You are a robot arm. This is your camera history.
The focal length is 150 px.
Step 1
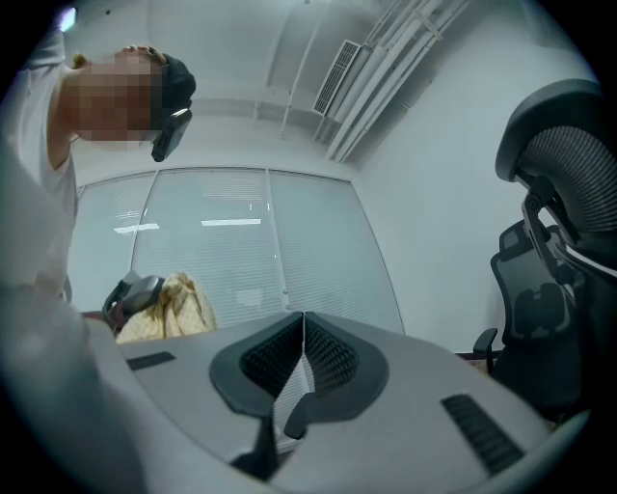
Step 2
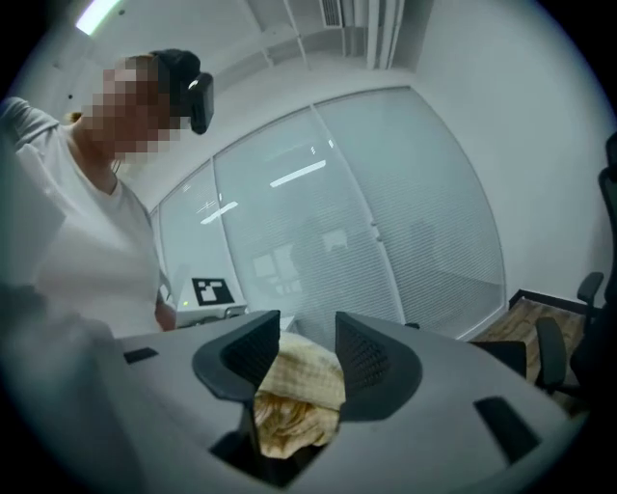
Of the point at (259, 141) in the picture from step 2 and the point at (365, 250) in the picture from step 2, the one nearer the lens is the point at (365, 250) in the picture from step 2.
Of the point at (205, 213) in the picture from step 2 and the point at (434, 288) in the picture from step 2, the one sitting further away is the point at (205, 213) in the picture from step 2.
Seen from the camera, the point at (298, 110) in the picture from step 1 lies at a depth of 1.80 m.
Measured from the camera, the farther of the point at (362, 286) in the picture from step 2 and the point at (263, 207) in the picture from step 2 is the point at (263, 207) in the picture from step 2.
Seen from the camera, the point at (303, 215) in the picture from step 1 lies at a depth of 1.32 m.
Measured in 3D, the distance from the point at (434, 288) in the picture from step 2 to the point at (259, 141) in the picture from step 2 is 1.86 m.
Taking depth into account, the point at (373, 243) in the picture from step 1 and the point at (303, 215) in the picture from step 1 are 0.81 m apart.
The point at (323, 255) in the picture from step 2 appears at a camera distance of 0.98 m.
